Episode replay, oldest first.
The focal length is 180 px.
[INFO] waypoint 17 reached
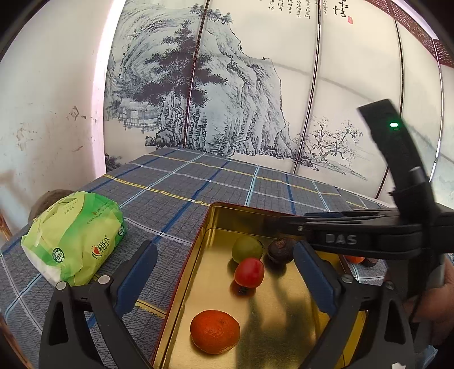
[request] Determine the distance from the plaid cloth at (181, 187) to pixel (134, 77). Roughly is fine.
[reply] 65 centimeters
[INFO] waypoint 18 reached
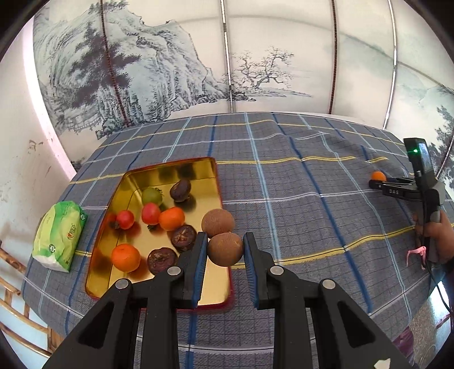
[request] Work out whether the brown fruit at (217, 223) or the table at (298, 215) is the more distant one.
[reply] the table
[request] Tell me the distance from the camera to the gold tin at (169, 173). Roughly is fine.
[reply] 31 centimeters
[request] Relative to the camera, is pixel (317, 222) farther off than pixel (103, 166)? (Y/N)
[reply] N
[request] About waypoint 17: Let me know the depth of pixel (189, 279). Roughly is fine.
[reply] 17 centimeters
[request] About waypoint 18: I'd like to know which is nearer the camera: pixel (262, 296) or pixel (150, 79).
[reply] pixel (262, 296)
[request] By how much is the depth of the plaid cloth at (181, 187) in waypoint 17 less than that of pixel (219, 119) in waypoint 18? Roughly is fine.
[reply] 20 centimeters
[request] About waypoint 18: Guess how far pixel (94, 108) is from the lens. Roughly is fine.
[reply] 58 centimeters
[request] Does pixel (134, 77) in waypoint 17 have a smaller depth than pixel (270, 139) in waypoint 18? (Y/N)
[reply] N
